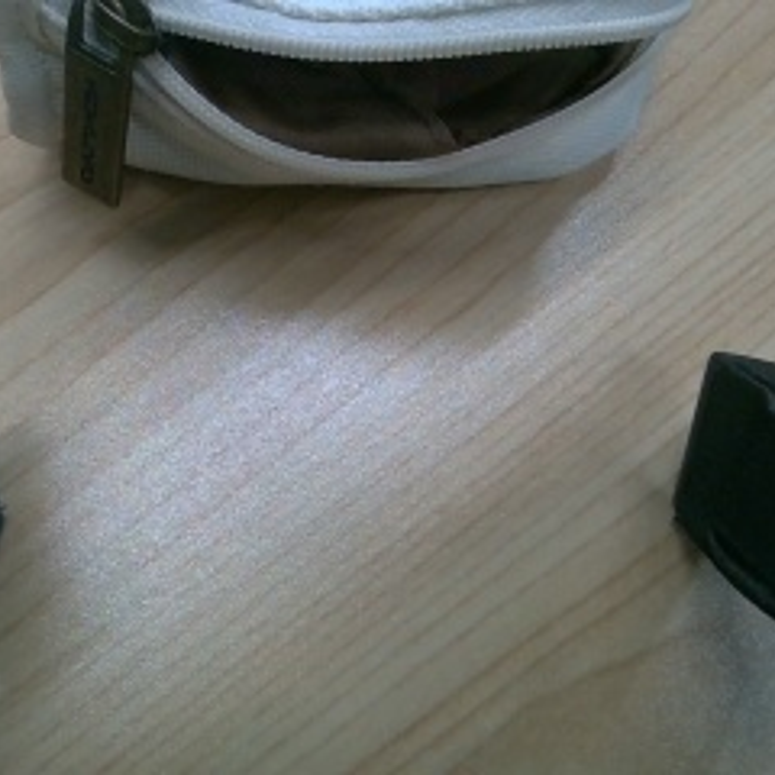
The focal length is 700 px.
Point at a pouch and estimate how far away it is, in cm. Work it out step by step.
Location: (253, 92)
Edge pixels: (8, 101), (644, 101)
Size in the image = 644 - 8 = 636 px
Actual size ~ 10.4 cm
Depth = focal length * actual size / size in the image = 700 * 10.4 / 636 = 11.4 cm
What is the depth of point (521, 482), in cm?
9.9
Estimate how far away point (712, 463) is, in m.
0.08
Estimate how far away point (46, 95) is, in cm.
10.5
